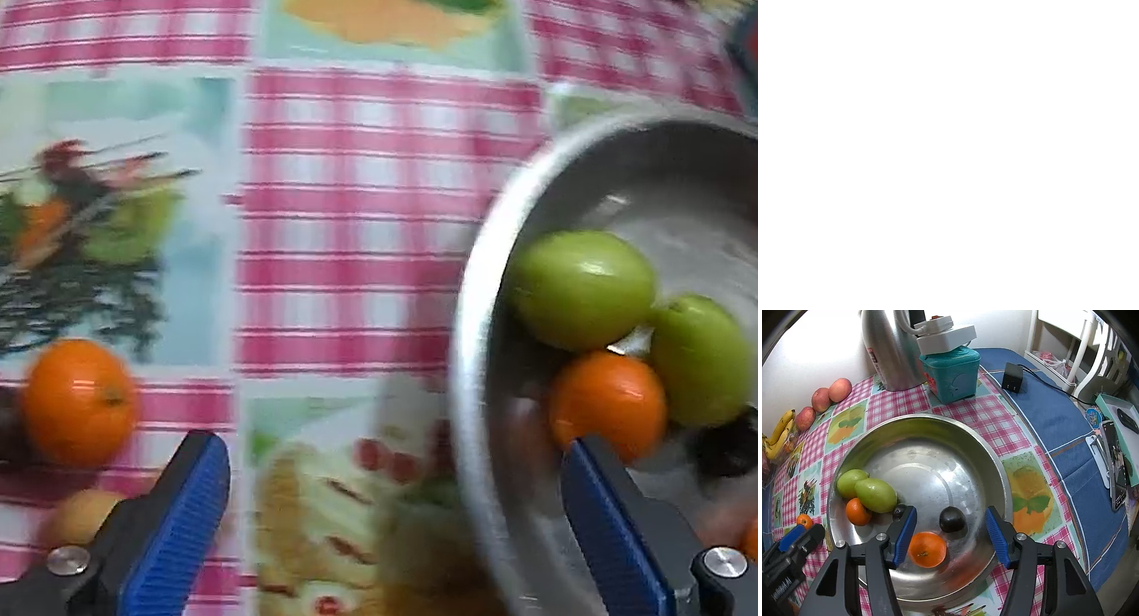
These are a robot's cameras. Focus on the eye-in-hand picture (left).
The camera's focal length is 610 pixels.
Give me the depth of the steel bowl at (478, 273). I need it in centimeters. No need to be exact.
approximately 17 centimetres
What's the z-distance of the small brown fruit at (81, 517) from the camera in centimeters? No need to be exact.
approximately 14 centimetres
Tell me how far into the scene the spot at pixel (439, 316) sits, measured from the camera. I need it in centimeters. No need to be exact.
approximately 20 centimetres
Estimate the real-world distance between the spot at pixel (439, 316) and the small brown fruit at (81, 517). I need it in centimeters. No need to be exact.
approximately 13 centimetres
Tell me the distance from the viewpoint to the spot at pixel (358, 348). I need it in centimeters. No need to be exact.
approximately 19 centimetres
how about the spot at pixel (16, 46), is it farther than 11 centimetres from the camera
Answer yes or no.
yes
